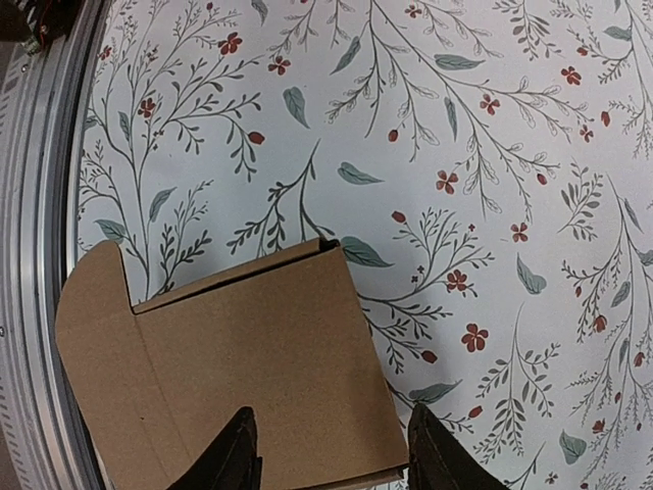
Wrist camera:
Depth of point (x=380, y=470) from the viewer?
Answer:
13.0 centimeters, roughly.
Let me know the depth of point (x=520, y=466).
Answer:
I'd estimate 17.6 centimeters.
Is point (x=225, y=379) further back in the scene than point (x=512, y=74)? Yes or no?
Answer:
No
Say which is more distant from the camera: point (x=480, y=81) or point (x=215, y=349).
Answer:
Point (x=480, y=81) is farther.
